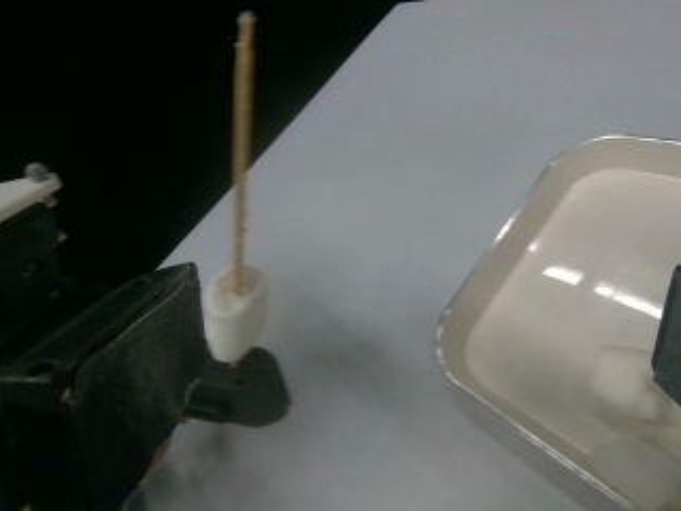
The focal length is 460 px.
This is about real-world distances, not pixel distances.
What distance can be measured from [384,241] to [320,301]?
59mm

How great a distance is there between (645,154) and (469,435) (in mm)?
161

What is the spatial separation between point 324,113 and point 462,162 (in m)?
0.211

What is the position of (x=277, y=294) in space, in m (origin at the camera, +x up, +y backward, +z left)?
(-0.029, -0.348, 0.045)

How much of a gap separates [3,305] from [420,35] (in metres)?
0.419

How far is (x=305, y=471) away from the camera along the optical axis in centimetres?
24.6

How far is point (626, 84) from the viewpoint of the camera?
26.2 centimetres

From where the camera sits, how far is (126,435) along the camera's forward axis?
0.069m

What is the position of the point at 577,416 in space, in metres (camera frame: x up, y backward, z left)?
(-0.065, -0.180, -0.096)

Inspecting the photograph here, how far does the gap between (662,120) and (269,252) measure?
0.286 meters

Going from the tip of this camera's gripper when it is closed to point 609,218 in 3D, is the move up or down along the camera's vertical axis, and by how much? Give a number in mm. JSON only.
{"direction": "up", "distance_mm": 25}

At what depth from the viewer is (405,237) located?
30.1 cm

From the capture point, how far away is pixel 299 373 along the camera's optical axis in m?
0.289

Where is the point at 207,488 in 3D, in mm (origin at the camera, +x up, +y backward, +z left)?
(-138, -281, 78)

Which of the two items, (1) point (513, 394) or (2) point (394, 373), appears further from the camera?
(2) point (394, 373)

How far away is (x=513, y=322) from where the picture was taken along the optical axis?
220 millimetres

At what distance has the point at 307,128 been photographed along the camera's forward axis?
1.561 ft

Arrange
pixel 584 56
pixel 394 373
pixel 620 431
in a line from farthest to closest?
pixel 584 56 > pixel 394 373 > pixel 620 431

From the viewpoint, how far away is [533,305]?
0.219m

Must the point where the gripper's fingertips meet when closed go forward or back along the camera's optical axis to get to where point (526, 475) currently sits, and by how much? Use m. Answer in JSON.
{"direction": "forward", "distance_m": 0.070}

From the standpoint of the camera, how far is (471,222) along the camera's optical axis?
0.274m

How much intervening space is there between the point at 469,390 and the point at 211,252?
0.311 meters

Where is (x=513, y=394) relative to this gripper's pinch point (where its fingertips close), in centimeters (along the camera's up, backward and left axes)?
(-5.6, -8.9, -5.9)

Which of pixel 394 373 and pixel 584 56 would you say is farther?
pixel 584 56

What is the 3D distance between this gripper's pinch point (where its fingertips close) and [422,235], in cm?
18.6

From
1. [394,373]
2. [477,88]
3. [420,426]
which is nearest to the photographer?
[420,426]

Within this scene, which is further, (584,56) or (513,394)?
(584,56)
